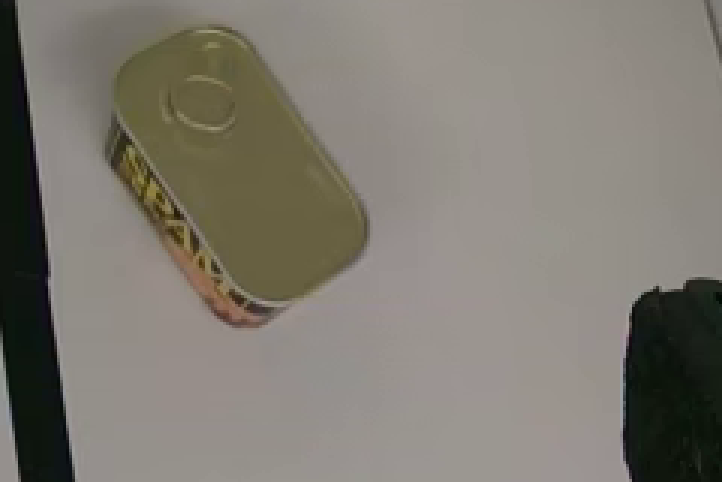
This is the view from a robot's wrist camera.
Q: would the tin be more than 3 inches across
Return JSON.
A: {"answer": false}
